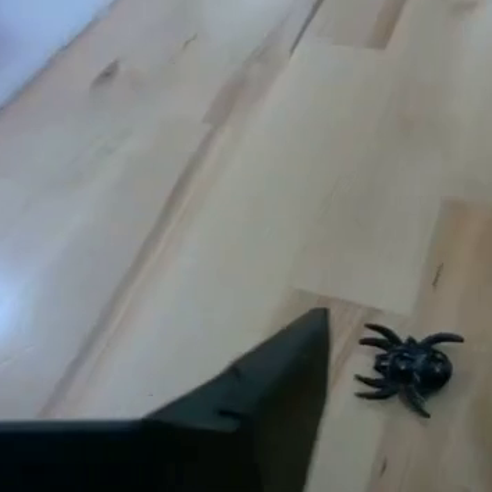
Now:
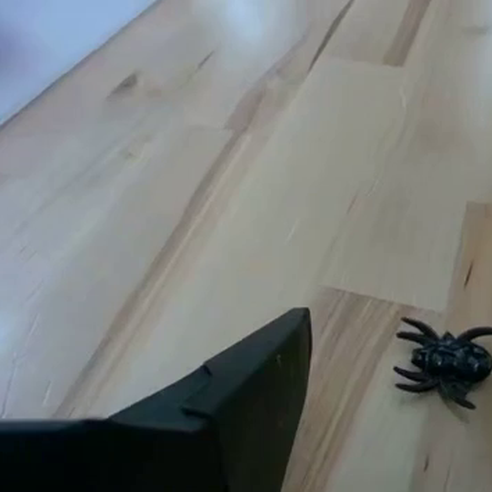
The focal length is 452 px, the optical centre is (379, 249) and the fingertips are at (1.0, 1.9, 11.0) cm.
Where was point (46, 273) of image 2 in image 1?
[32, 273]
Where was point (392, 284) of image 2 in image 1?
[361, 286]
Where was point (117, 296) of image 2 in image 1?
[98, 297]
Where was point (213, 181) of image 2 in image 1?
[191, 178]
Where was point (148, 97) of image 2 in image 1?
[128, 88]
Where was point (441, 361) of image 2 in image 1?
[405, 365]
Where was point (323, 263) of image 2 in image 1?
[294, 265]
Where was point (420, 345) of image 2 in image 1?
[383, 350]
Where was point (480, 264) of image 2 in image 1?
[449, 265]
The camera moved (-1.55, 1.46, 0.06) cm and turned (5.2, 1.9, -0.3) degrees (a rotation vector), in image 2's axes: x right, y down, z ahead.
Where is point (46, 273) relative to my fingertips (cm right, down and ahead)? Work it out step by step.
Same point in image 1: (32, 273)
Lens distortion: small
Corrected for the turn = (32, 273) rotated by (-5.2, -1.9, 0.3) degrees = (4, 314)
Parallax in x = 4 − 46 = -42 px
Pixels from centre = 4 − 379 = -375 px
Depth = (focal length × move right − pixels from centre × move ahead) / parallax = (452 × (-1.55) − (-375) × 0.06) / (-42) = (-700.6 − (-22.5)) / (-42) = -678.1 / (-42) = 16.1 cm
Right of the camera = (x − centre x) × depth / focal length = (46 − 379) × 16.1 / 452 = -11.9 cm
Down from the camera = (y − centre y) × depth / focal length = (273 − 249) × 16.1 / 452 = 0.9 cm
Offset = (right, down, depth) − fingertips = (-11.9, 0.9, 16.1) − (1.0, 1.9, 11.0) = (-12.9, -1.0, 5.1) cm
Would closing now pinch that exact spot? no
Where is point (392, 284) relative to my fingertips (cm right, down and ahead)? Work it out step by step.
Same point in image 1: (361, 286)
Lens distortion: small
Corrected for the turn = (361, 286) rotated by (-5.2, -1.9, 0.3) degrees = (345, 328)
Parallax in x = 345 − 392 = -47 px
Pixels from centre = 345 − 379 = -34 px
Depth = (focal length × move right − pixels from centre × move ahead) / parallax = (452 × (-1.55) − (-34) × 0.06) / (-47) = (-700.6 − (-2.04)) / (-47) = -698.56 / (-47) = 14.9 cm
Right of the camera = (x − centre x) × depth / focal length = (392 − 379) × 14.9 / 452 = 0.4 cm
Down from the camera = (y − centre y) × depth / focal length = (284 − 249) × 14.9 / 452 = 1.2 cm
Offset = (right, down, depth) − fingertips = (0.4, 1.2, 14.9) − (1.0, 1.9, 11.0) = (-0.6, -0.7, 3.9) cm
Would closing now pinch that exact spot? no
